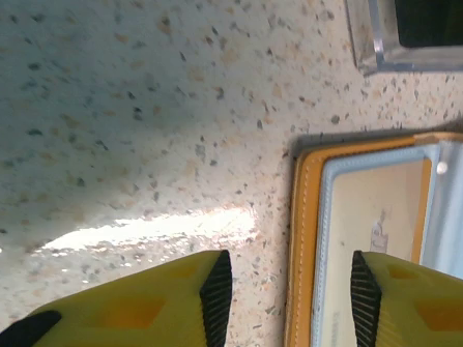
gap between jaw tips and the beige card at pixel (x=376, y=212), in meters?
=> 0.070 meters
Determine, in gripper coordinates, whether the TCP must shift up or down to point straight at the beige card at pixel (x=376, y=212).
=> down
